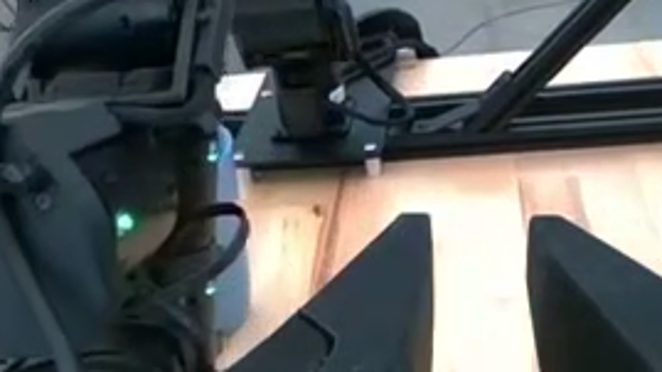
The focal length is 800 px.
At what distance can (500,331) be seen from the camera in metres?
0.474

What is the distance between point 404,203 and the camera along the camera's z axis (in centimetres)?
59.7

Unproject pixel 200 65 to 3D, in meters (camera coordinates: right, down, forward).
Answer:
(-0.048, -0.046, 0.305)

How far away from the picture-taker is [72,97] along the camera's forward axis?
29.6 cm

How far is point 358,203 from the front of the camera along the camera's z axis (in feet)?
1.993

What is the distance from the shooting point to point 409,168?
634 mm

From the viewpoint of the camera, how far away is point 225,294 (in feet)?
1.640

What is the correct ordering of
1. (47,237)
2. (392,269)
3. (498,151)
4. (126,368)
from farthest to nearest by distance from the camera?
1. (498,151)
2. (126,368)
3. (47,237)
4. (392,269)

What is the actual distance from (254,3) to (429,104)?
18.2cm

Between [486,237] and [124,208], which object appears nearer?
[124,208]

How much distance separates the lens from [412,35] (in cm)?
79.4

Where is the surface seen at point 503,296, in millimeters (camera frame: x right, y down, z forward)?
(108, 69, 497)

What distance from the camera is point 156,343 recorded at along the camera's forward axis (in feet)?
1.032

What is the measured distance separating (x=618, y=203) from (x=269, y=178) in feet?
0.898

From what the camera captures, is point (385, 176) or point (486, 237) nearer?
point (486, 237)

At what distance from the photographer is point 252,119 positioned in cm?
69.3

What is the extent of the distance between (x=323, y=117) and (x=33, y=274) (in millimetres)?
401

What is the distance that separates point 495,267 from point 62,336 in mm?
317

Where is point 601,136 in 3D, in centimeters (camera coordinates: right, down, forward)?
(21.4, -3.9, 61.0)

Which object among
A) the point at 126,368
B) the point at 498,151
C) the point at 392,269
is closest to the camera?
the point at 392,269

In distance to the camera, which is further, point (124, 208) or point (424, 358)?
point (124, 208)

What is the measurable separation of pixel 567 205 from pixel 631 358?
0.513 meters
